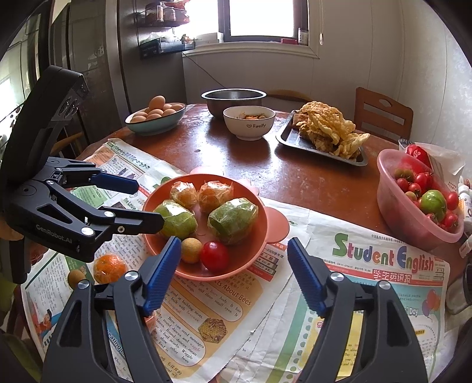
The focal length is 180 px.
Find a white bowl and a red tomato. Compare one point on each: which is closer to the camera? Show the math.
White bowl: at (244, 129), depth ~ 34.6 cm
Red tomato: at (214, 255), depth ~ 15.6 cm
Comparison: 15.6 < 34.6
Answer: red tomato
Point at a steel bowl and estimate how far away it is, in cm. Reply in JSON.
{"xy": [220, 100], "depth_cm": 41.5}
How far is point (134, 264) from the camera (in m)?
0.173
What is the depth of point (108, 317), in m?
0.121
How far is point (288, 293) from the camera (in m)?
0.150
